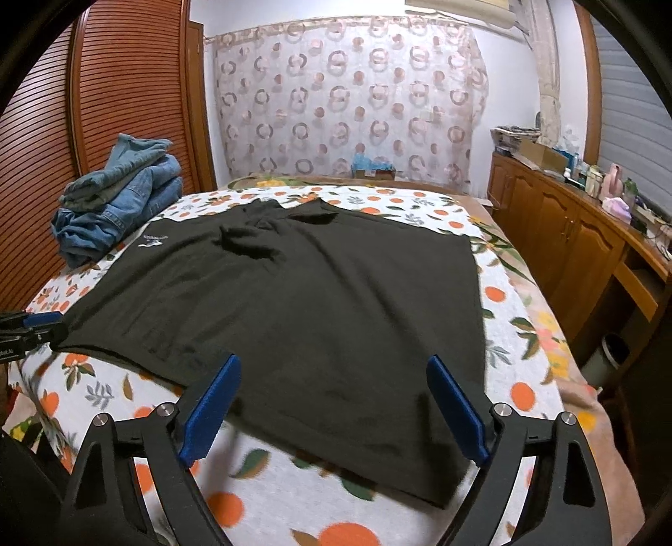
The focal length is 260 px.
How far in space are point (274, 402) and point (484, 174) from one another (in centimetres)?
234.1

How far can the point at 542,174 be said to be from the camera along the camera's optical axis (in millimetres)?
1067

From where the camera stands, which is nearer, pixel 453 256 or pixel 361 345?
pixel 361 345

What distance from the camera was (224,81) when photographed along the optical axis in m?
1.61

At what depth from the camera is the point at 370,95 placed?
1.62 meters

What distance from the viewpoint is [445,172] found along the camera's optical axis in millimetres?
1850

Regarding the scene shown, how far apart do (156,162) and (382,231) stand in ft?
1.33

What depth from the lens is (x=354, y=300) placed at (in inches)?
7.48

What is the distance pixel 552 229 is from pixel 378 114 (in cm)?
151.1

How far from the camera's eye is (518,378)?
123mm

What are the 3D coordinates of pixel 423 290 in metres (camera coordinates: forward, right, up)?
(0.193, 0.070, -0.002)

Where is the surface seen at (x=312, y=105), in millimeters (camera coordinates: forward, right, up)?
(1732, -165, 1470)

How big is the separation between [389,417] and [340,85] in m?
2.22

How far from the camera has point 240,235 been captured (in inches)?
10.15

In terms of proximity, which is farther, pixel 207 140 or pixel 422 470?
pixel 207 140

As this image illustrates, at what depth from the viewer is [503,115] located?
1419 mm

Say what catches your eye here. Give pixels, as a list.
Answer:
- wooden slatted door (125,84)
- wooden cabinet (558,234)

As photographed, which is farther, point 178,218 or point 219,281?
point 178,218
